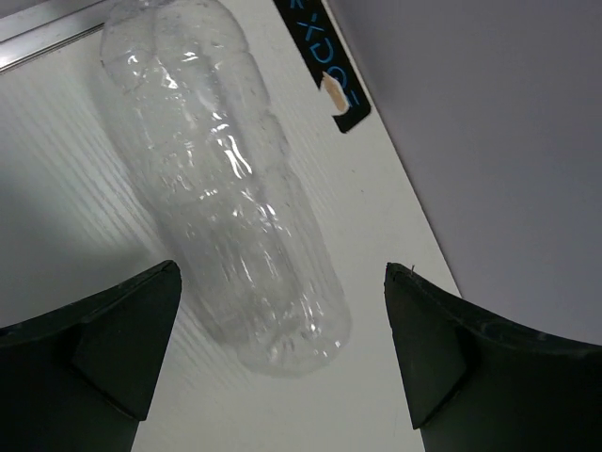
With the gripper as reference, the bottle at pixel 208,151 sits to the left.
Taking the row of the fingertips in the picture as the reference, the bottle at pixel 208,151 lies above it.
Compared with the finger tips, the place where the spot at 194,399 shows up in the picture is lower.
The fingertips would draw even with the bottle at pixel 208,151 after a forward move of 0.08 m.
